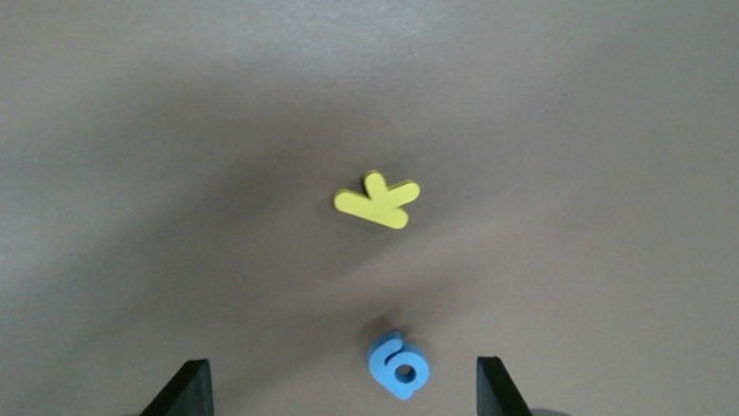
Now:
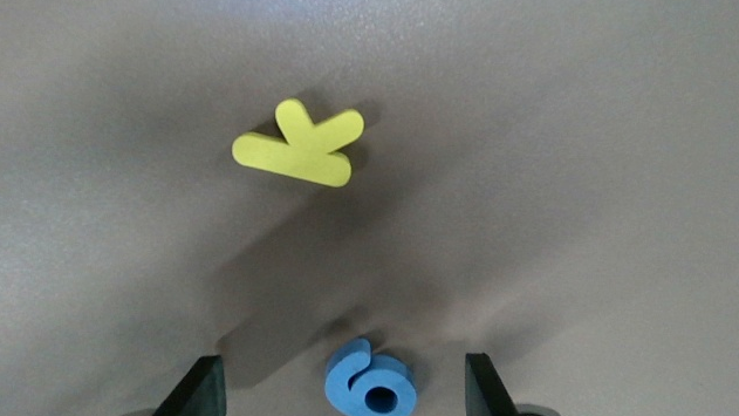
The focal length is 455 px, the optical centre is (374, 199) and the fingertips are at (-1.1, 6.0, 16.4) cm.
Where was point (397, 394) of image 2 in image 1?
[416, 370]
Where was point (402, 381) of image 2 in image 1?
[421, 361]
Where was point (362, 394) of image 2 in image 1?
[393, 369]
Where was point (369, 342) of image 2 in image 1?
[400, 333]
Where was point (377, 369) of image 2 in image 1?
[405, 352]
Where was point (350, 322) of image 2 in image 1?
[389, 319]
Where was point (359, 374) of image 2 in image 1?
[392, 355]
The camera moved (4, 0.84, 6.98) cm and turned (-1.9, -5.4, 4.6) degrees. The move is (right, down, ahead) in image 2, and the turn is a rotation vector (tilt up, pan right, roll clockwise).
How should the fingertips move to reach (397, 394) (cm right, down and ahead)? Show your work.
Same point in image 1: (416, 370)
Lens distortion: small
Without the rotation = (416, 370) rotated by (1.9, 5.4, -4.6) degrees = (472, 350)
Parallax in x = 472 - 397 = 75 px
Pixels from centre = 472 - 374 = 98 px
Depth = (focal length · move right - pixels from centre · move ahead) / parallax = (455 · 4 - 98 · 6.98) / 75 = (1820 - 684.04) / 75 = 1135.96 / 75 = 15.1 cm
Right of the camera = (x - centre x) · depth / focal length = (397 - 374) · 15.1 / 455 = 0.8 cm
Down from the camera = (y - centre y) · depth / focal length = (394 - 199) · 15.1 / 455 = 6.5 cm
Offset = (right, down, depth) - fingertips = (0.8, 6.5, 15.1) - (-1.1, 6.0, 16.4) = (1.9, 0.5, -1.3) cm
Between the fingers? yes
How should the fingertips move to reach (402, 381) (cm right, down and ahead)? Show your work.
Same point in image 1: (421, 361)
Lens distortion: small
Without the rotation = (421, 361) rotated by (1.9, 5.4, -4.6) degrees = (476, 341)
Parallax in x = 476 - 402 = 74 px
Pixels from centre = 476 - 374 = 102 px
Depth = (focal length · move right - pixels from centre · move ahead) / parallax = (455 · 4 - 102 · 6.98) / 74 = (1820 - 711.96) / 74 = 1108.04 / 74 = 15.0 cm
Right of the camera = (x - centre x) · depth / focal length = (402 - 374) · 15.0 / 455 = 0.9 cm
Down from the camera = (y - centre y) · depth / focal length = (381 - 199) · 15.0 / 455 = 6.0 cm
Offset = (right, down, depth) - fingertips = (0.9, 6.0, 15.0) - (-1.1, 6.0, 16.4) = (2.0, 0.0, -1.4) cm
Between the fingers? yes
